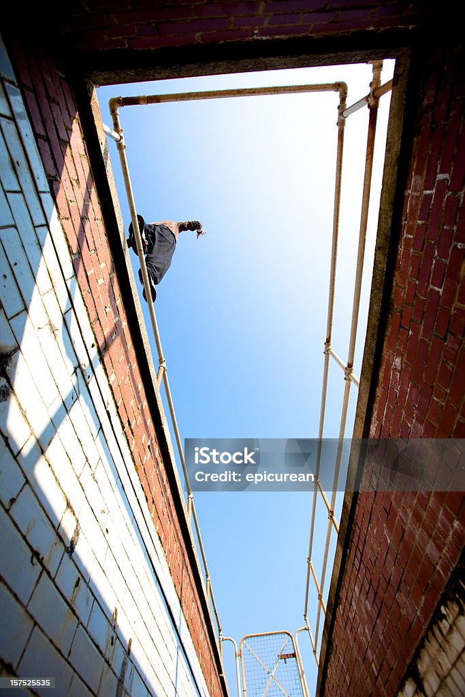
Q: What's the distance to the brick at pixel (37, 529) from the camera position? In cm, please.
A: 92.2 cm
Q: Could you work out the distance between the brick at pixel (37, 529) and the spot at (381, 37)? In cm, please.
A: 170.1 cm
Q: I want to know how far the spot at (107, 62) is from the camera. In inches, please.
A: 47.3 in
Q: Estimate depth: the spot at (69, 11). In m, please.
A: 1.050 m
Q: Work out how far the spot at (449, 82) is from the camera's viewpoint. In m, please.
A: 1.113 m
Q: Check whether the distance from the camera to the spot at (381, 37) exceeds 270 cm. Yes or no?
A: No
